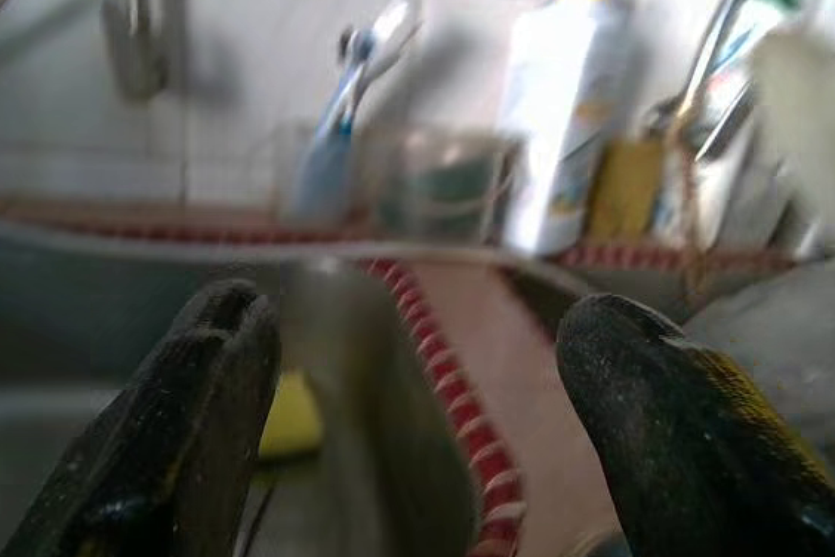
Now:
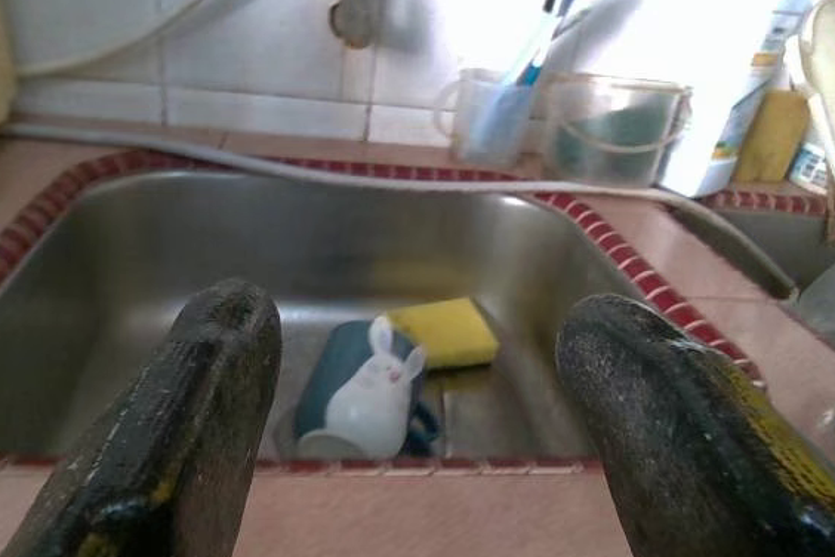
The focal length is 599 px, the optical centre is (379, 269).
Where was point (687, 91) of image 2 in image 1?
[515, 142]
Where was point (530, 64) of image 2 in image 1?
[341, 117]
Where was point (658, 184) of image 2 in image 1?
[497, 241]
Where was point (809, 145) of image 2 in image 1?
[666, 195]
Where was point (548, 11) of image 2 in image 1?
[344, 56]
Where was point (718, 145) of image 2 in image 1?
[556, 199]
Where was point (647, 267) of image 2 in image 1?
[447, 346]
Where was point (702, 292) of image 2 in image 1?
[498, 376]
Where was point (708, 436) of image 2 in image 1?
on the gripper
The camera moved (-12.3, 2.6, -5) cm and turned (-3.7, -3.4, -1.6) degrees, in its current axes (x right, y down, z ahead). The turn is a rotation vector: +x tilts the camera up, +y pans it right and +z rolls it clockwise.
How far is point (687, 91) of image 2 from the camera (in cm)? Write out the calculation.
In image 1: (515, 142)
Lens distortion: small
Corrected for the turn = (515, 142) rotated by (3.7, 3.4, 1.6) degrees = (560, 103)
Disparity in x = 560 - 687 = -127 px
Pixels from centre = 560 - 379 = 181 px
Depth = (focal length * move right - pixels from centre * move ahead) / disparity = (599 * (-12.3) - 181 * (-5)) / (-127) = (-7367.7 - (-905)) / (-127) = -6462.7 / (-127) = 50.9 cm
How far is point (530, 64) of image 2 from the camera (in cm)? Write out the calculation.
In image 1: (341, 117)
Lens distortion: small
Corrected for the turn = (341, 117) rotated by (3.7, 3.4, 1.6) degrees = (381, 75)
Disparity in x = 381 - 530 = -149 px
Pixels from centre = 381 - 379 = 2 px
Depth = (focal length * move right - pixels from centre * move ahead) / disparity = (599 * (-12.3) - 2 * (-5)) / (-149) = (-7367.7 - (-10)) / (-149) = -7357.7 / (-149) = 49.4 cm
